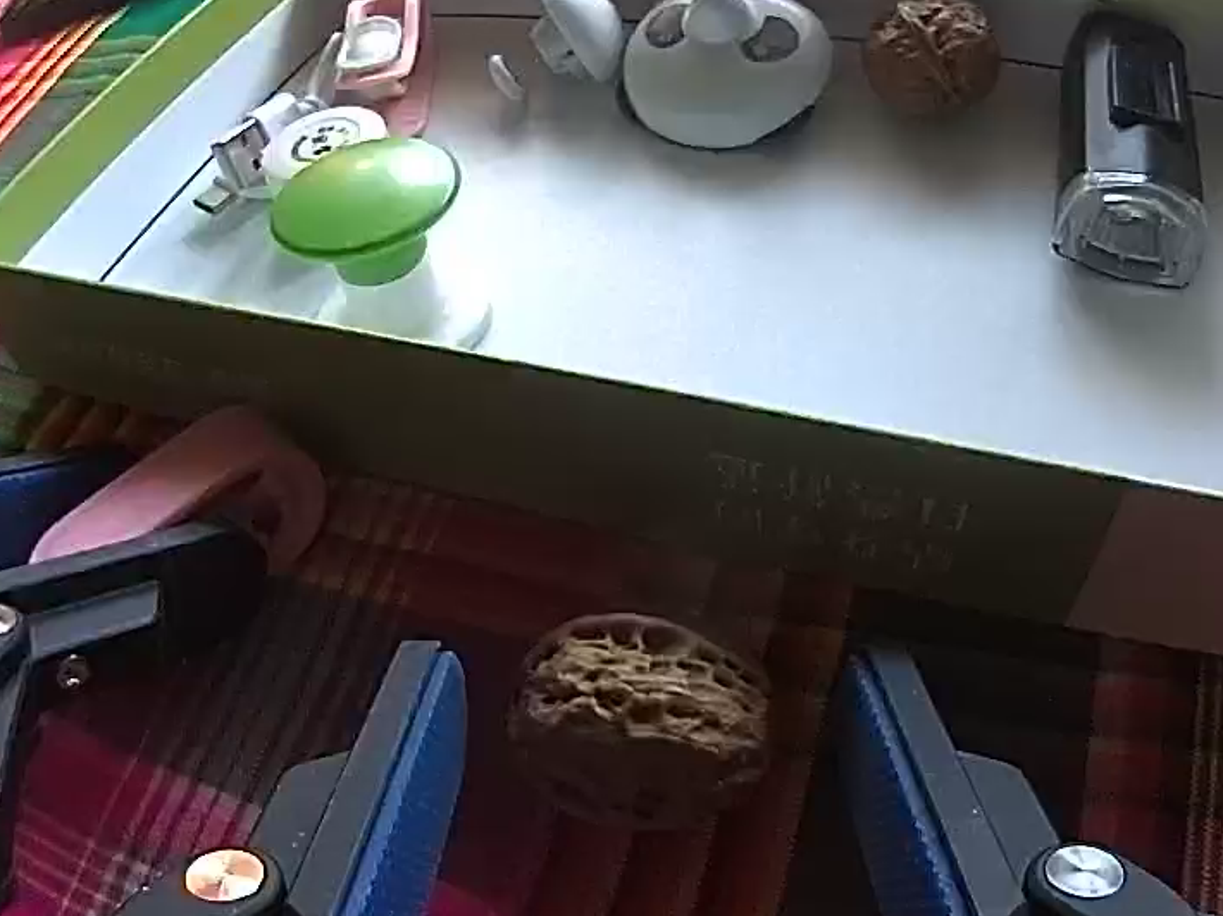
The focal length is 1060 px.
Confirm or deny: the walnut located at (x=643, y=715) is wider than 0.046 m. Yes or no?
no
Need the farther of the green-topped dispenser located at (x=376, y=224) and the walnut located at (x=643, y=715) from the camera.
the green-topped dispenser
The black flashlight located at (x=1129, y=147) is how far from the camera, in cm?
~17.1 cm
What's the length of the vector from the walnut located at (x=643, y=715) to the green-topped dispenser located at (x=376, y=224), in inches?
~3.5 in
